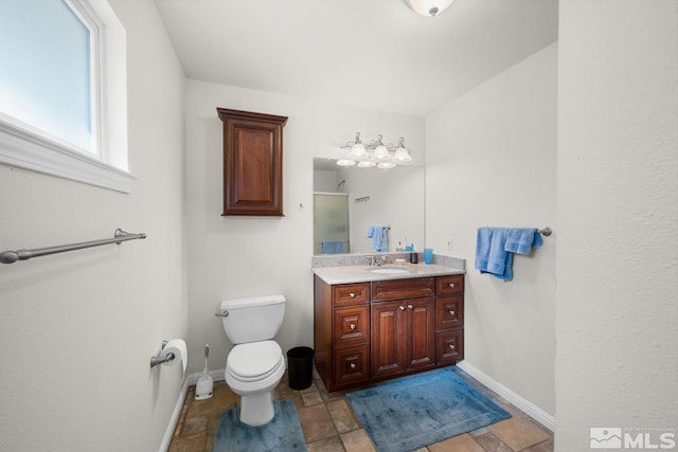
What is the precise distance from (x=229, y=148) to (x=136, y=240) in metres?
1.19

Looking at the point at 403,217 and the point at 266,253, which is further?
the point at 403,217

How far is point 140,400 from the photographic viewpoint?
120cm

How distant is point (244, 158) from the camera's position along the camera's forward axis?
2227 millimetres

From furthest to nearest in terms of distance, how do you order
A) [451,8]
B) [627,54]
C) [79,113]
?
[451,8]
[79,113]
[627,54]

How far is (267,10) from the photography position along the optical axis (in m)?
1.51

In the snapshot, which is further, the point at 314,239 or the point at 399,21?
the point at 314,239

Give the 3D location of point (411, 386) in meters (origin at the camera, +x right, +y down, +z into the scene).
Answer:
(0.59, 1.30, 2.18)

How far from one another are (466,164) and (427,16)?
4.19 feet

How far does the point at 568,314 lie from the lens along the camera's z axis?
574mm

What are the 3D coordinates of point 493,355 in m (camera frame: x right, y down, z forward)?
(1.25, 1.05, 2.19)

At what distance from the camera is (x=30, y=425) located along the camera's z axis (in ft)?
1.99

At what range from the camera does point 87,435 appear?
808mm

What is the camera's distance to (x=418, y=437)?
167cm

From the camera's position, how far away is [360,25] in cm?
162

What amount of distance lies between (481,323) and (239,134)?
102 inches

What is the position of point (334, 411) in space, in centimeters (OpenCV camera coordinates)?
(-3, 130, 189)

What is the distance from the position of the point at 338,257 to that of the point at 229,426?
1.51m

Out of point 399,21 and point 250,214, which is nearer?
point 399,21

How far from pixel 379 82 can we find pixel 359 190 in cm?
98

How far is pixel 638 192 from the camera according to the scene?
0.46 meters

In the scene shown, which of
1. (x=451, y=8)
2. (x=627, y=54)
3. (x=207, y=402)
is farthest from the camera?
(x=207, y=402)

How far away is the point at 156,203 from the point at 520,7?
228 cm
